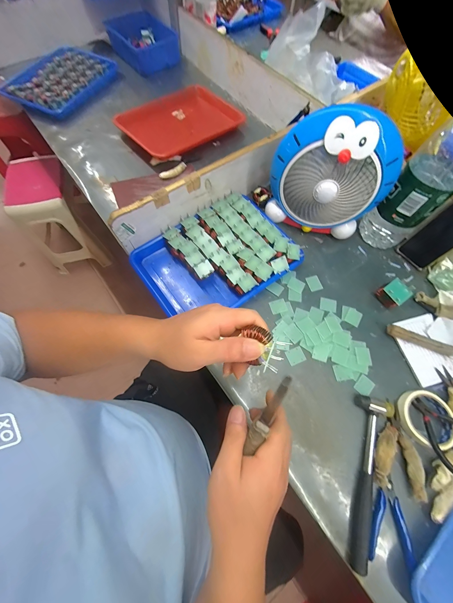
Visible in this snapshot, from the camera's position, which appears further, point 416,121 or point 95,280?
point 95,280

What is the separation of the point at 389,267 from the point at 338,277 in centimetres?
12.9

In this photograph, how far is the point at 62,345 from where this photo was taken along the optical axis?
1.022ft

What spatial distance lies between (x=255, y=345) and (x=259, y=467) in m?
0.121

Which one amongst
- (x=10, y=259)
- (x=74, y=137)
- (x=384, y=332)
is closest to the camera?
(x=384, y=332)

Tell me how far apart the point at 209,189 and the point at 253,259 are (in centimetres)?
19.4

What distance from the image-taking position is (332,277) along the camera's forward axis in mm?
551

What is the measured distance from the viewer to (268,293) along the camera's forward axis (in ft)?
1.696

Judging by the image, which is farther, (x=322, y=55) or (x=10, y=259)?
(x=10, y=259)

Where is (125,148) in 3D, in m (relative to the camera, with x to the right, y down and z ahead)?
(-0.300, -0.454, 0.691)

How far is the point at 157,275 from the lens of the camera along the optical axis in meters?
0.533

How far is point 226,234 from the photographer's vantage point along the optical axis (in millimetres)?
527

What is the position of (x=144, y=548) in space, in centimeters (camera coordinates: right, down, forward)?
(-8.7, 26.2, 24.6)

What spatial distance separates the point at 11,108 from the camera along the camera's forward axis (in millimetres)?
1112

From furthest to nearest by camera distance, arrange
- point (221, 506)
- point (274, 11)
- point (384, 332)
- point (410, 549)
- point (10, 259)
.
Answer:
1. point (10, 259)
2. point (274, 11)
3. point (384, 332)
4. point (410, 549)
5. point (221, 506)

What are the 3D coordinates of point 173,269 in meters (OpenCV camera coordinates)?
(-0.121, -0.073, 0.535)

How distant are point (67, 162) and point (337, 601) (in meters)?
1.695

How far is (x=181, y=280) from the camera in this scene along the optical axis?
0.526m

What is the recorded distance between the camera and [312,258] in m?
0.569

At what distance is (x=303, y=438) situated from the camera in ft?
1.359

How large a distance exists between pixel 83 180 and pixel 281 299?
2.079 ft

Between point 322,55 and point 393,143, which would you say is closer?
point 393,143

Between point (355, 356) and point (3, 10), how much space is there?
63.92 inches
